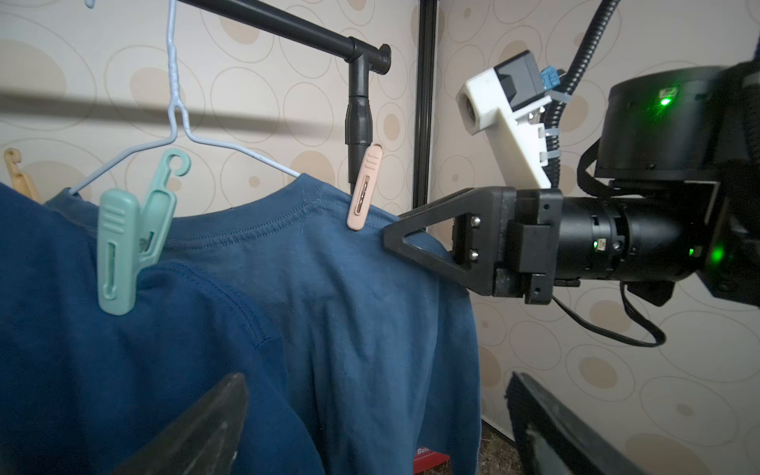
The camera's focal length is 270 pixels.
If the robot picked up the navy shirt at x=376, y=323, would it need to carry it left or right to reach the dark blue t-shirt at x=101, y=377? Left.
To be at the dark blue t-shirt at x=101, y=377, must the navy shirt at x=376, y=323 go farther from the camera or closer to it? Closer.
